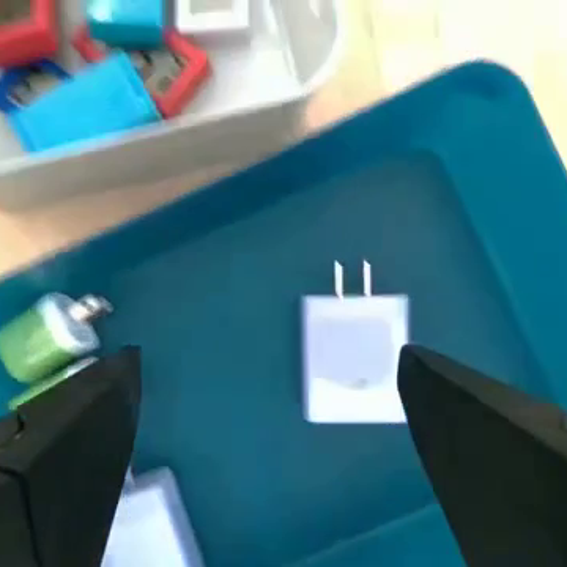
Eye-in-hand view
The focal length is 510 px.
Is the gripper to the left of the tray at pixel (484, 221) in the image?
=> yes
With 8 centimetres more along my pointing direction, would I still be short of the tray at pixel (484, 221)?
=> yes
